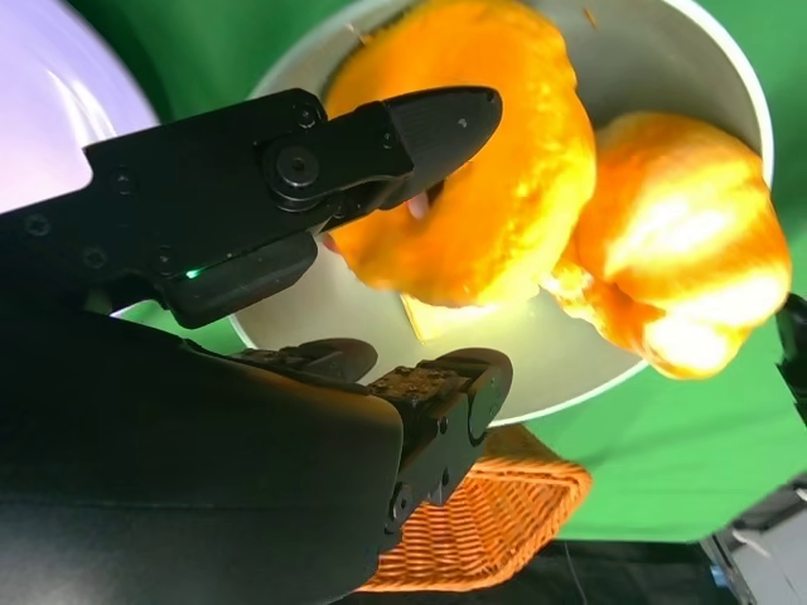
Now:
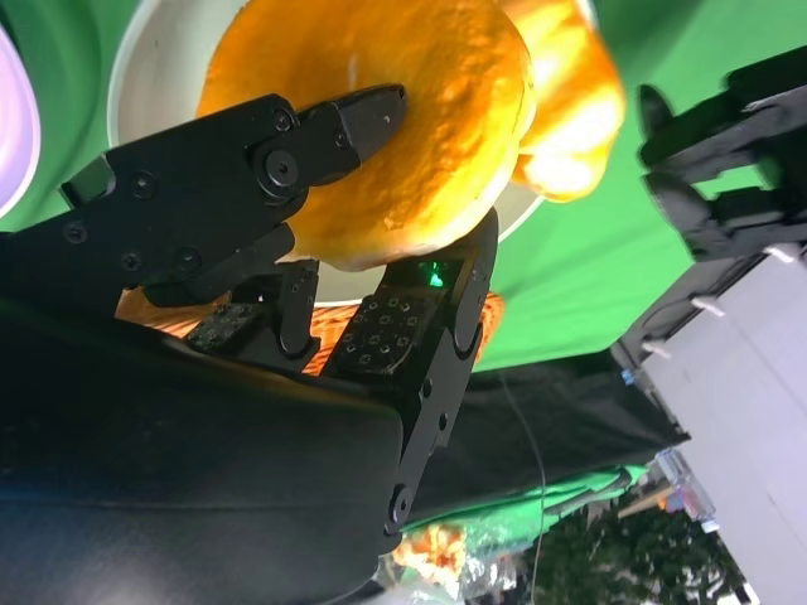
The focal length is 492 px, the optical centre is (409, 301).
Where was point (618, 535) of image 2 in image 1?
out of view
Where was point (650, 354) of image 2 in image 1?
[742, 546]
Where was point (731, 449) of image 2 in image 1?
out of view
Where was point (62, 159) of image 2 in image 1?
hidden
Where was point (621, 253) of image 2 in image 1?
[727, 438]
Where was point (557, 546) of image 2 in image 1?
out of view
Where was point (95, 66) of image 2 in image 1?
hidden
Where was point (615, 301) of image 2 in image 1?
[715, 490]
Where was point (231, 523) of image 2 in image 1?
on the gripper
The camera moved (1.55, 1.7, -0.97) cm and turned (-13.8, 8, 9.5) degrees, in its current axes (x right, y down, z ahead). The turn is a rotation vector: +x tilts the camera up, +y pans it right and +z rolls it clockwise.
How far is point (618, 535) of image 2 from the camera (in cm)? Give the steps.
Match in image 1: out of view, so can't triangulate
Depth by eye ≈ 355.0 cm
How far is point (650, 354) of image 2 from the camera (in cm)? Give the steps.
Match in image 1: (742, 546)
Lens distortion: small
Corrected for the turn = (742, 546) rotated by (13.8, -8, -9.5) degrees = (653, 356)
Shift in x = 653 - 650 = 3 px, too small to triangulate
Depth by eye ≈ 243.0 cm
